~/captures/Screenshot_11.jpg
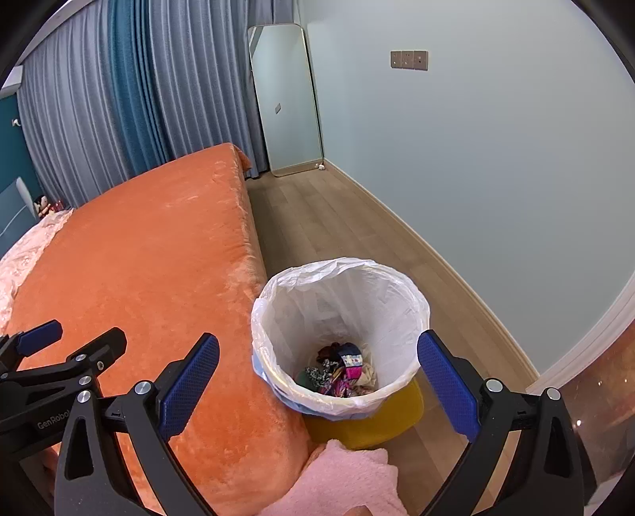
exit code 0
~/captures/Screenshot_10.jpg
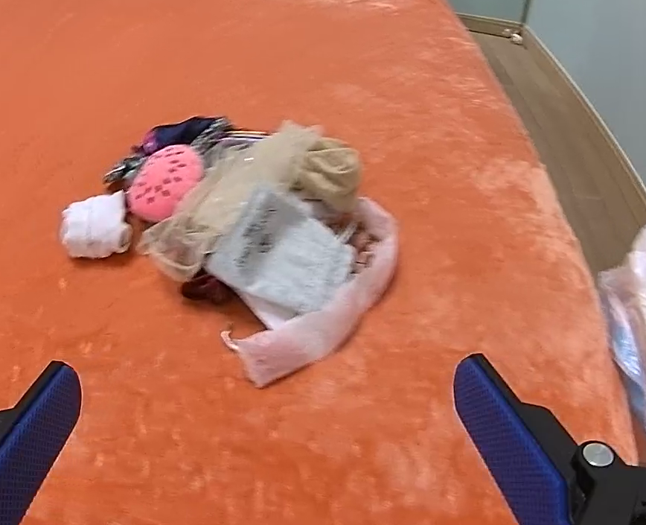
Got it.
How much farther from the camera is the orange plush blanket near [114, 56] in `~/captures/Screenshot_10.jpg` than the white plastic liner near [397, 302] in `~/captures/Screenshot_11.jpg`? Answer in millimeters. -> 175 millimeters
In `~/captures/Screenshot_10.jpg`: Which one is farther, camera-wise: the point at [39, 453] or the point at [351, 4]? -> The point at [351, 4]
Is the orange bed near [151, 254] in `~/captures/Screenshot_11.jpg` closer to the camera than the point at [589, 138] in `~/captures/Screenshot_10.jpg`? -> Yes
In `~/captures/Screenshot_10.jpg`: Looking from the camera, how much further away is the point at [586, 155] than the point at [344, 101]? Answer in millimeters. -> 848 millimeters
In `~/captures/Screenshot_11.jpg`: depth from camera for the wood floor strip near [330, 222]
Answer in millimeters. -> 1461 millimeters
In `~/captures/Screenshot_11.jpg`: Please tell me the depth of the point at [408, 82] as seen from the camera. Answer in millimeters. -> 823 millimeters
